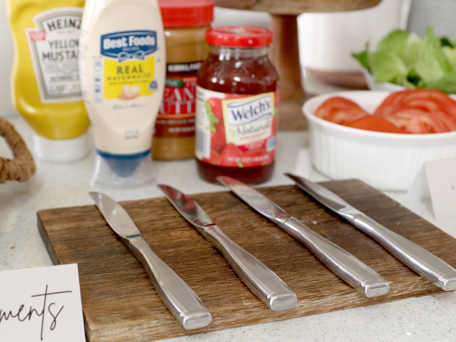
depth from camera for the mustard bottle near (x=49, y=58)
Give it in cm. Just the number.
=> 86.3
